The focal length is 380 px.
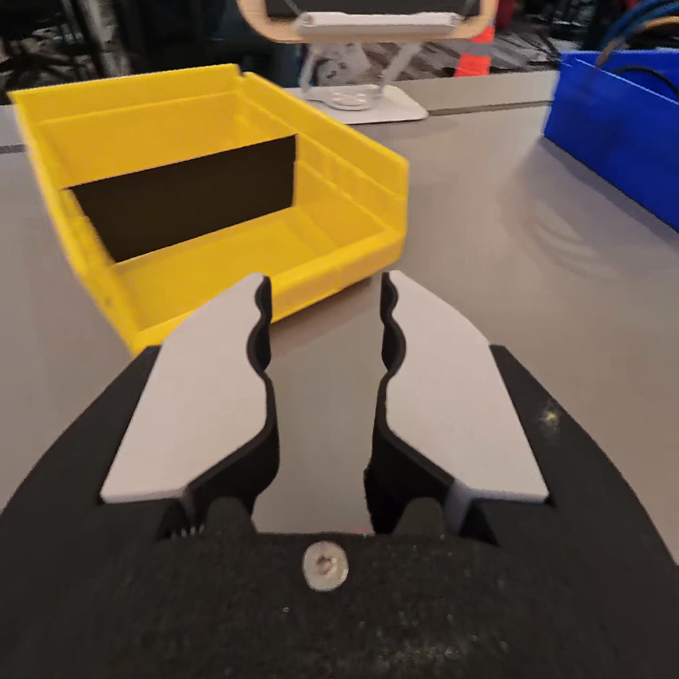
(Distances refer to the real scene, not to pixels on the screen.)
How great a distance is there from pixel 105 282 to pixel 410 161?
0.404 metres

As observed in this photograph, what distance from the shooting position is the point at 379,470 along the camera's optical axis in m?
0.080

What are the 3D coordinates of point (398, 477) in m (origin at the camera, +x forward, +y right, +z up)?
(0.075, 0.011, -0.026)

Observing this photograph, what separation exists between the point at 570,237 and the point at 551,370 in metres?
0.185

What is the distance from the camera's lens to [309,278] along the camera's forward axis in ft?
0.822

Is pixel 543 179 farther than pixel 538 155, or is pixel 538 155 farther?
pixel 538 155

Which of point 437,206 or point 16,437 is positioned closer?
point 16,437

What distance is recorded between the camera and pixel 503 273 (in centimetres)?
34.3

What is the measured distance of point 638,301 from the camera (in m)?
0.327

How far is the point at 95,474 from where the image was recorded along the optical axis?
6.5cm

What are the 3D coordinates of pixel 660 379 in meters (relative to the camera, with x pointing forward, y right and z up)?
(0.278, 0.228, -0.026)

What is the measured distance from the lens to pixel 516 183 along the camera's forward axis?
45.0cm

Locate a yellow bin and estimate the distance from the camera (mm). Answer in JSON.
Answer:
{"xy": [222, 205], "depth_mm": 339}

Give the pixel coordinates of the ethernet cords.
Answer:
(677, 21)

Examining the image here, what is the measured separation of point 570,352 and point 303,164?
27.7 cm

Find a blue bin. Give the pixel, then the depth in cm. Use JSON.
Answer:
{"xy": [659, 165], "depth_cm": 39.4}

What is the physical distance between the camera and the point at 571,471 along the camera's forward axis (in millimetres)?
68

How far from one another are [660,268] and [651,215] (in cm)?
10.3

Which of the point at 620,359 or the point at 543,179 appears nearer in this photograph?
the point at 620,359

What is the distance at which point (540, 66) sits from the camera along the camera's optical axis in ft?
10.037
